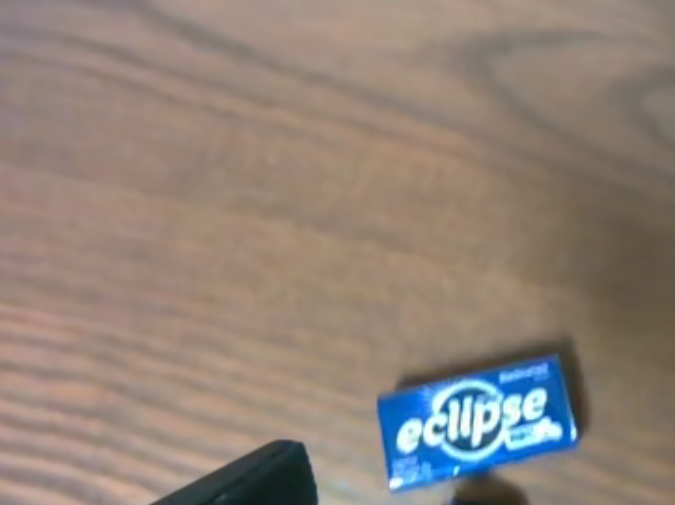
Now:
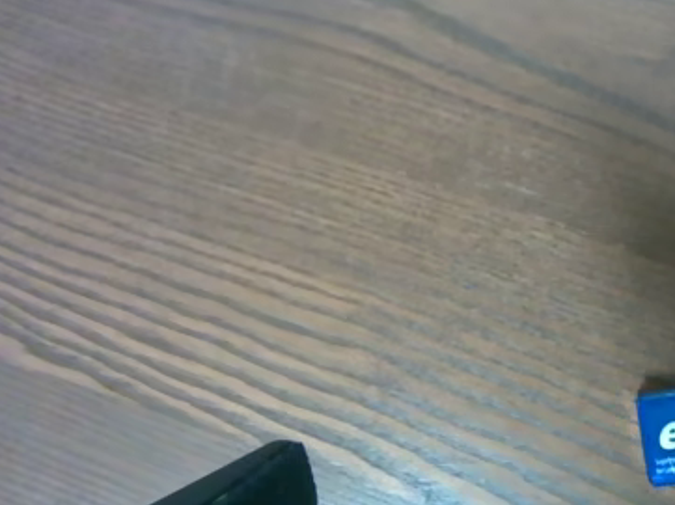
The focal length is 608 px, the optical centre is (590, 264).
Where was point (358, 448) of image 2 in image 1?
[76, 488]
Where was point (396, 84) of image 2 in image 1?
[128, 96]
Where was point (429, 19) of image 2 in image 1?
[167, 26]
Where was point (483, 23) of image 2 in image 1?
[227, 26]
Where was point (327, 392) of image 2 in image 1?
[41, 432]
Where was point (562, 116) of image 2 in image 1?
[311, 116]
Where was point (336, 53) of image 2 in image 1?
[60, 66]
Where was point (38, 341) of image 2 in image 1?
out of view
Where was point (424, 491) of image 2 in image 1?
out of view
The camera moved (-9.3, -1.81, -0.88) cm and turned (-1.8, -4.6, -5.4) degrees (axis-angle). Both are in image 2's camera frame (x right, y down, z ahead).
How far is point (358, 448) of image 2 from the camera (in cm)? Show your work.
Match in image 1: (76, 488)
Lens distortion: too large to triangulate
Estimated depth ≈ 27.4 cm
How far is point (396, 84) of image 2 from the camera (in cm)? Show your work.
Match in image 1: (128, 96)
Lens distortion: too large to triangulate
Estimated depth ≈ 32.1 cm
